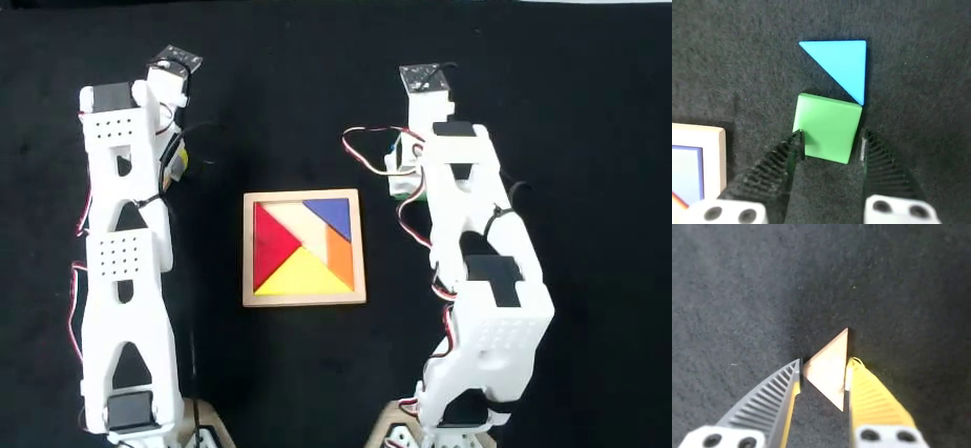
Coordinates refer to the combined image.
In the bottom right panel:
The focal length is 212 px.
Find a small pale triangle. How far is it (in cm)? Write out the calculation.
Position in the image: (828, 366)
Endpoints: (804, 366), (845, 369)
Size in the image = √((845 − 804)² + (369 − 366)²) = 41 px
True size ≈ 2.3 cm
Distance from the camera = focal length × true size / size in the image = 212 × 2.3 / 41 = 11.9 cm
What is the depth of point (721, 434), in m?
0.07
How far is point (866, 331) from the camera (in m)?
0.11
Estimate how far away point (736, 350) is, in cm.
12.4
